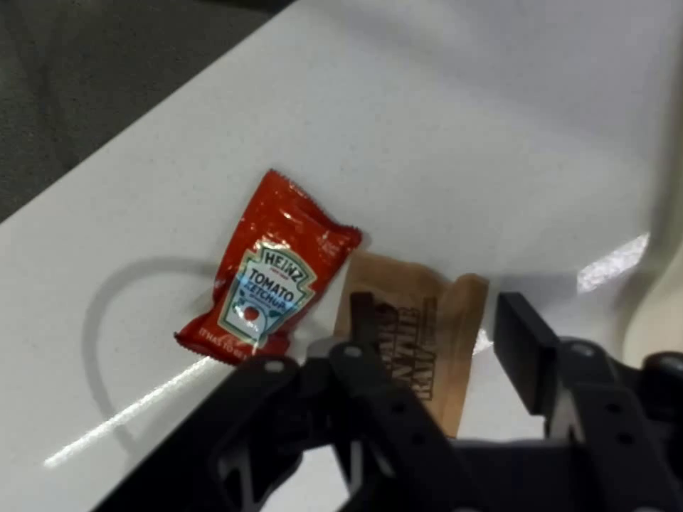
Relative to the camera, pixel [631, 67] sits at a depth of 16 centimeters.
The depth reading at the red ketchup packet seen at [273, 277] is 18 centimeters.
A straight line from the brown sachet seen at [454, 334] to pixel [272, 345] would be 6 centimeters long.
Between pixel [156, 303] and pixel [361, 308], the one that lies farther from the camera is pixel [156, 303].
